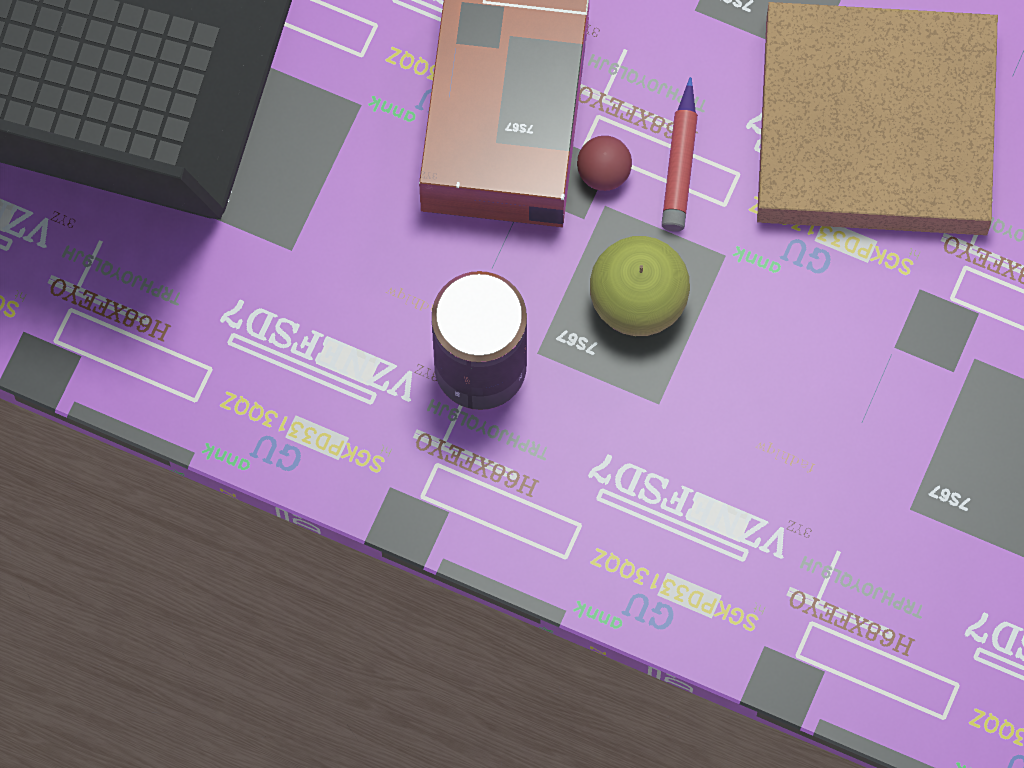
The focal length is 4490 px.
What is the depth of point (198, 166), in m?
3.243
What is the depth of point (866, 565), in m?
3.167
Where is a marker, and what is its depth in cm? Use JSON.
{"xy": [680, 162], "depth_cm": 323.8}
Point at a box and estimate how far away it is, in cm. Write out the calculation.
Pixel: (878, 118)
Edges: (762, 112), (994, 125)
Apparent size = sqrt((994 - 762)^2 + (125 - 112)^2) = 232 px
Actual size: about 16.8 cm
Distance from the camera = focal length * actual size / apparent size = 4490 * 16.8 / 232 = 325.1 cm
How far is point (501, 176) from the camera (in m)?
3.188
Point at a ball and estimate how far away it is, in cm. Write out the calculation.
Pixel: (604, 163)
Edges: (585, 143), (623, 181)
Apparent size = sqrt((623 - 585)^2 + (181 - 143)^2) = 54 px
Actual size: about 3.9 cm
Distance from the camera = focal length * actual size / apparent size = 4490 * 3.9 / 54 = 324.3 cm
